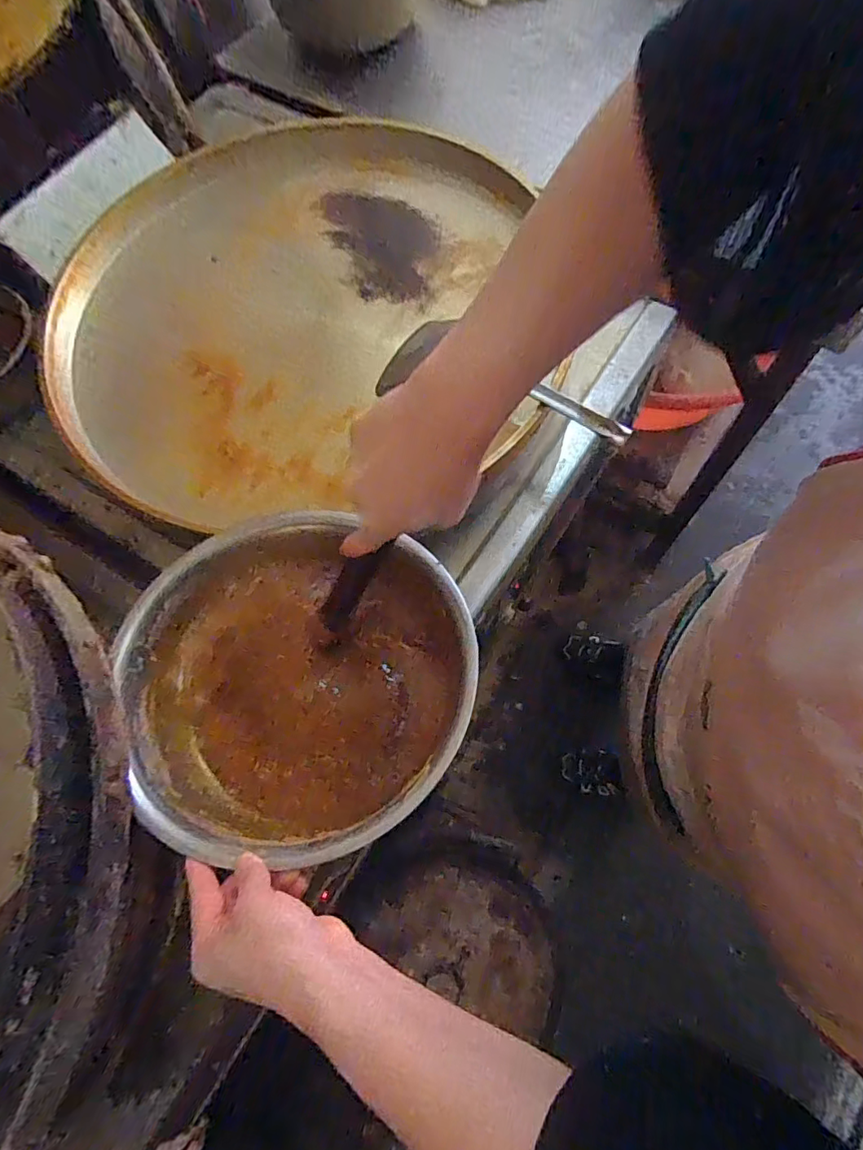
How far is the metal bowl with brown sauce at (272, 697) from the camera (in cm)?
42.0
